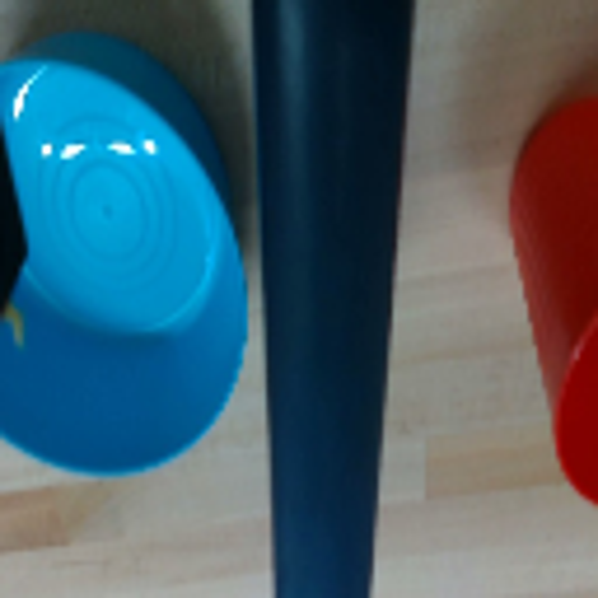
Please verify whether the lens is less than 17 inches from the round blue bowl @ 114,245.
yes
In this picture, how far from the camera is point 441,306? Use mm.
254 millimeters
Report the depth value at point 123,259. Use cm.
23.4 centimeters
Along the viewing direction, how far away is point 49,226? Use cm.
22.8 centimeters
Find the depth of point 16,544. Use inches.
12.4 inches
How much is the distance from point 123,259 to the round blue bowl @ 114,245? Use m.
0.006 meters
